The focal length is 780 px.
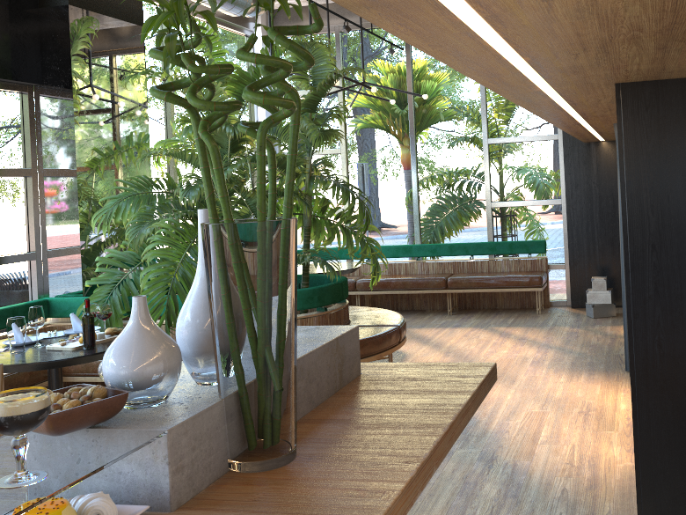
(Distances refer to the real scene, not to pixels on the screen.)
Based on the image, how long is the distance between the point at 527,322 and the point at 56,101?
525 cm

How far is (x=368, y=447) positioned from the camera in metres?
1.79

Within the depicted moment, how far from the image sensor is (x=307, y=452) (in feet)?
5.91

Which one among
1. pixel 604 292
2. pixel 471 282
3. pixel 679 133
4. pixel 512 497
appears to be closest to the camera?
pixel 679 133

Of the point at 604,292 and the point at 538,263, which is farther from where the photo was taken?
the point at 538,263

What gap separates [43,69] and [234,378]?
5972 millimetres

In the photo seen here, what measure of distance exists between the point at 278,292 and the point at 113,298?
5181mm

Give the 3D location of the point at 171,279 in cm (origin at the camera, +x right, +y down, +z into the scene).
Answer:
(-140, 17, 679)

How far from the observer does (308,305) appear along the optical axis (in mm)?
6350

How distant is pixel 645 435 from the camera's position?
3379 millimetres

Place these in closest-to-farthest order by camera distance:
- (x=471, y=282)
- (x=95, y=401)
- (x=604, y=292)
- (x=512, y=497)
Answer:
(x=95, y=401)
(x=512, y=497)
(x=604, y=292)
(x=471, y=282)

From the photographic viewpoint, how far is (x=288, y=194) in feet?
5.64

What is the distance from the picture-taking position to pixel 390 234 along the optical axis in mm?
10390

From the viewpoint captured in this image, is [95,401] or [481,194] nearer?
[95,401]

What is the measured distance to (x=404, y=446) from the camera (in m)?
1.78

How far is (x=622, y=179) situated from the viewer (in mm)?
3296

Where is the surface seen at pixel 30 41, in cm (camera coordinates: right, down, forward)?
(-258, -180, 677)

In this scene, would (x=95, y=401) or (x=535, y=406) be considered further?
(x=535, y=406)

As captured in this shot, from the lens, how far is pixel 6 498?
1.27 m

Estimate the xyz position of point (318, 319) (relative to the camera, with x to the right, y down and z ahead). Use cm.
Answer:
(-18, 49, 641)

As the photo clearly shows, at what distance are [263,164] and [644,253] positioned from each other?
2.25m

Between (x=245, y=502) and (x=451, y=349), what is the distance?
6219 mm

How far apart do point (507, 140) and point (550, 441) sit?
5.53 metres
